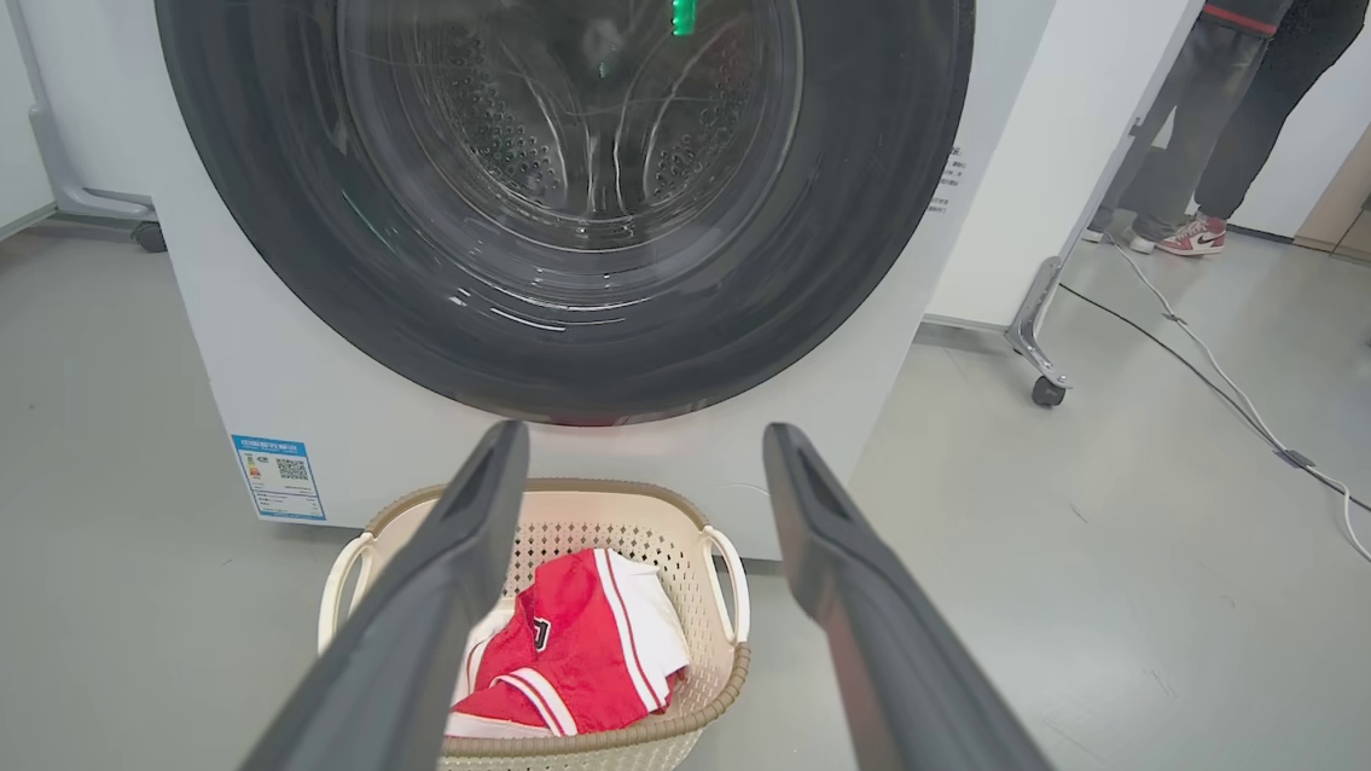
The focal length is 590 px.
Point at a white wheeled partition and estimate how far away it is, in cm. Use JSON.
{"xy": [1090, 125], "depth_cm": 92.7}
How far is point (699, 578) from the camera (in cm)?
47.8
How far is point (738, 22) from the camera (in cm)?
36.8
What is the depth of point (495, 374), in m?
0.459
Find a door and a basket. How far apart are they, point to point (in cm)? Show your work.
Door: at (561, 160), depth ≈ 43.9 cm
Basket: at (718, 667), depth ≈ 41.7 cm
Difference across the image ≈ 38.5 cm
Depth difference = 43.9 - 41.7 = 2.2 cm
Straight-line distance = √(difference across the image² + depth difference²) = √(38.5² + 2.2²) = 38.6 cm
